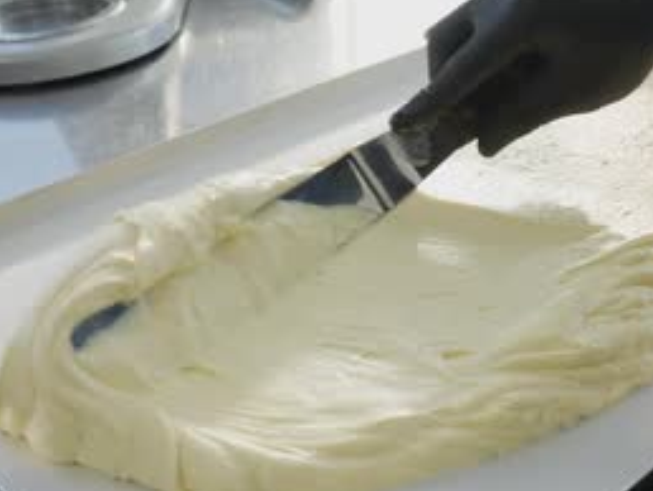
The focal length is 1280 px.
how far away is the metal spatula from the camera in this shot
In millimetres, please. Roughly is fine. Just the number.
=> 629
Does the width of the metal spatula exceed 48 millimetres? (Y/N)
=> N.
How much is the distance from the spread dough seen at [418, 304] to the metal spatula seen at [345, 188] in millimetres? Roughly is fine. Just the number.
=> 77
